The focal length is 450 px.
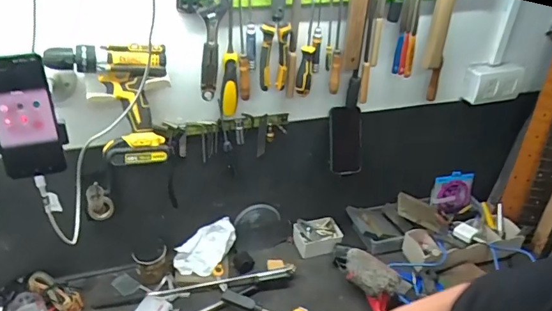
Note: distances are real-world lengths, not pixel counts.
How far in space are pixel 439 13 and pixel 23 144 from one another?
74.5cm

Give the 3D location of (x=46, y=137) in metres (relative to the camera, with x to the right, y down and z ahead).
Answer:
(-0.305, -0.023, 0.588)

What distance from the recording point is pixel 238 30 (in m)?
0.81

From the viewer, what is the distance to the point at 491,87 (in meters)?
1.01

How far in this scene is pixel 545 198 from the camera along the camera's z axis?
1082mm

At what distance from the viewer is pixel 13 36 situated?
0.70m

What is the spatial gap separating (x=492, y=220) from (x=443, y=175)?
153mm

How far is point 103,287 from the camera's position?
982 millimetres

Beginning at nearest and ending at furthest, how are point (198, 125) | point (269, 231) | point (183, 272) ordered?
point (198, 125)
point (183, 272)
point (269, 231)

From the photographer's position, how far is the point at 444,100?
3.413ft

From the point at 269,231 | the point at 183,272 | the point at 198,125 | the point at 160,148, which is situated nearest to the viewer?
the point at 160,148

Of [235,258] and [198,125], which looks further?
[235,258]

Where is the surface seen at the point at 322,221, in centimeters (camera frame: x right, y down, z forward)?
(11.2, 16.0, 110.8)

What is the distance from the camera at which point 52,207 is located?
0.63 metres

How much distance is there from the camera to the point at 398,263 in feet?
3.38

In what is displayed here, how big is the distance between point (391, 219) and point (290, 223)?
24.1 centimetres

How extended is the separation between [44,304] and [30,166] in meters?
0.45

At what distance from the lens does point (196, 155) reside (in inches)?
37.03

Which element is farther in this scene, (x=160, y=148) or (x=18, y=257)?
(x=18, y=257)

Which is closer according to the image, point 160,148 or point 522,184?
point 160,148

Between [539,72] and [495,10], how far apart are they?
9.19 inches

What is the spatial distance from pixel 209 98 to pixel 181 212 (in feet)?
0.94

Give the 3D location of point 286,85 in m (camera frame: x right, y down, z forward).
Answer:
(0.020, -0.135, 0.882)
